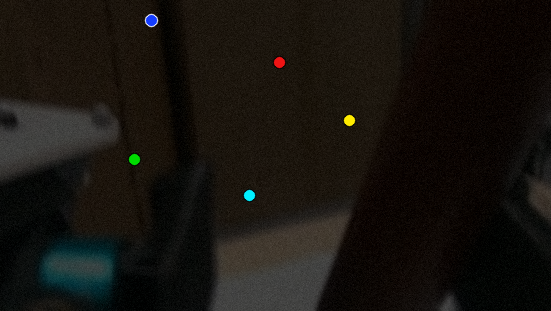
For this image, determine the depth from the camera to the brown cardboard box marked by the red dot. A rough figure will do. It's about 6 feet away.
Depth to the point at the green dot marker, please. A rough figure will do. Close to 6 feet.
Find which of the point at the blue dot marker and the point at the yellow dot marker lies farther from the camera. I'd go with the point at the yellow dot marker.
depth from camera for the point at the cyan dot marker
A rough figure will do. Approximately 7 feet.
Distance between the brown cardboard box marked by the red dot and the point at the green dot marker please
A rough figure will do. I get 2 feet.
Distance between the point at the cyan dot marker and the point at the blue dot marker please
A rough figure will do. About 2 feet, straight-line.
